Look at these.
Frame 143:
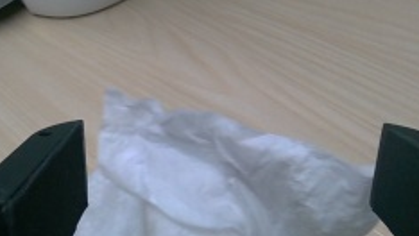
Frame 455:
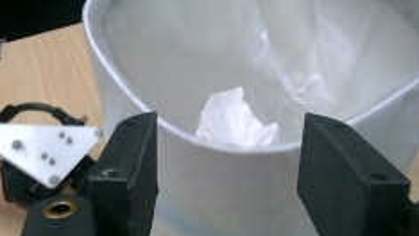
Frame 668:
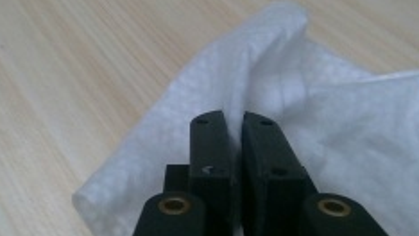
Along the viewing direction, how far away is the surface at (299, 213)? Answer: From the viewpoint of this photo, the surface at (299, 213) is 7.3 cm away.
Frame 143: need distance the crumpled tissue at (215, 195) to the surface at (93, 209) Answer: The actual distance between the crumpled tissue at (215, 195) and the surface at (93, 209) is close to 5.7 cm.
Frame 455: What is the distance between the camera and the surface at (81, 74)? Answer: From where the picture was taken, the surface at (81, 74) is about 53.7 cm away.
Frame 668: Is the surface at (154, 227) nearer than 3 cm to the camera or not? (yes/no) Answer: no
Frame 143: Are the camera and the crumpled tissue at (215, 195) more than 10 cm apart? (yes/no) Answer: yes
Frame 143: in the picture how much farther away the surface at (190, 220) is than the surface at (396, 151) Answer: The offset in depth of the surface at (190, 220) relative to the surface at (396, 151) is 5.5 cm.
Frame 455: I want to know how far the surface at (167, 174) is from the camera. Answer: Looking through the camera, the surface at (167, 174) is about 19.9 cm away.
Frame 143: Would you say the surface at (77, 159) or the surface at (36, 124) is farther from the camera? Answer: Seen from the camera, of the surface at (77, 159) and the surface at (36, 124) the further one is the surface at (36, 124).
